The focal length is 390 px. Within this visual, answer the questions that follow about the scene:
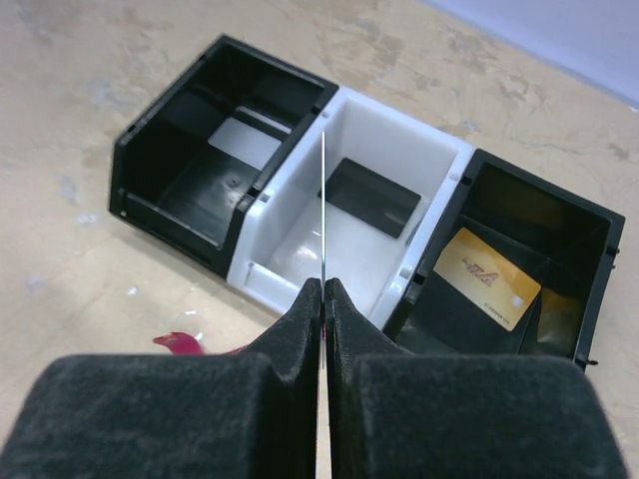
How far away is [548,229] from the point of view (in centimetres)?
32.5

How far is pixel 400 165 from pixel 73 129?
12.96 inches

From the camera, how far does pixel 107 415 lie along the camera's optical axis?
3.1 centimetres

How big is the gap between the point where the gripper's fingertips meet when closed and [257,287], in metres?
0.158

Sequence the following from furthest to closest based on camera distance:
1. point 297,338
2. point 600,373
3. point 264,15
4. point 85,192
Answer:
point 264,15, point 85,192, point 600,373, point 297,338

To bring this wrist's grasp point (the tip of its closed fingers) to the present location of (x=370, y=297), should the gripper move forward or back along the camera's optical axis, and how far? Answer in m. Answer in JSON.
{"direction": "forward", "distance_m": 0.182}

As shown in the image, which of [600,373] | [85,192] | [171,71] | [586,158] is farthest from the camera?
[171,71]

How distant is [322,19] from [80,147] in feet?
1.015

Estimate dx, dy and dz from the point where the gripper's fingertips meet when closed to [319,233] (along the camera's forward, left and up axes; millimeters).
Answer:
(204, 4, 26)

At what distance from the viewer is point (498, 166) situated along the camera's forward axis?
0.300 m

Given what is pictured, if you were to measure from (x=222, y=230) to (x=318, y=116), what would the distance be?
13.1cm

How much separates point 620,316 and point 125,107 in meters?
0.515

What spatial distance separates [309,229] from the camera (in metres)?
0.355

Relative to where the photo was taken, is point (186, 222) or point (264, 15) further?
point (264, 15)

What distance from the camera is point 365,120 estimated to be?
0.329 m

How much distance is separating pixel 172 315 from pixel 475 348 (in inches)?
9.86

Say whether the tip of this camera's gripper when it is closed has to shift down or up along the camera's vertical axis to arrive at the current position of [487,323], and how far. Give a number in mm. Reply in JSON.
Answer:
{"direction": "down", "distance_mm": 50}

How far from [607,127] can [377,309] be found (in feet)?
1.164

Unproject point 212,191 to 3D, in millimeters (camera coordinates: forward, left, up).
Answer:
(367, 107, 50)

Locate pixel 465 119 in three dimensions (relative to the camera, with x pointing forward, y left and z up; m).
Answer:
(0.418, -0.150, 0.135)

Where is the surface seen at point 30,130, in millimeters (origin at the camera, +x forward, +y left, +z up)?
(390, 298, 116)

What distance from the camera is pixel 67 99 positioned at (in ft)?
1.339

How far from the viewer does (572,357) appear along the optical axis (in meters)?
0.244

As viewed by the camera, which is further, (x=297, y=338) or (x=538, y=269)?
(x=538, y=269)

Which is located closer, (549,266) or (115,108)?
(549,266)

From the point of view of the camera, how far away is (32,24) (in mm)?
449

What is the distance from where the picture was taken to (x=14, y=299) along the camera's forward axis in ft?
1.058
